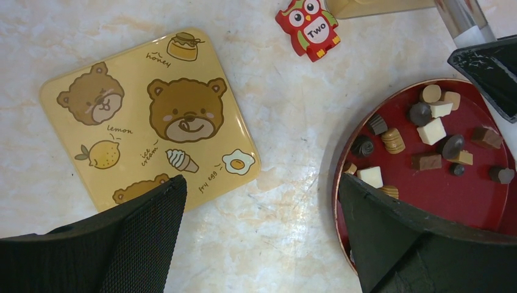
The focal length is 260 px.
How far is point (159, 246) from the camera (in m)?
0.109
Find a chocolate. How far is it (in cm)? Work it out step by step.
Pixel: (375, 124)
Endpoints: (371, 117), (382, 133)
Size in the image = sqrt((382 - 371)**2 + (133 - 117)**2) = 19 px
Actual size ~ 2.5 cm
Distance from the camera = focal length * actual size / size in the image = 260 * 2.5 / 19 = 34.2 cm
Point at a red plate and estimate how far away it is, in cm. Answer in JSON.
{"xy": [466, 198], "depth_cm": 37.8}
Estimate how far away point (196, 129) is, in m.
0.290
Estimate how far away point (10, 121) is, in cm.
26.6
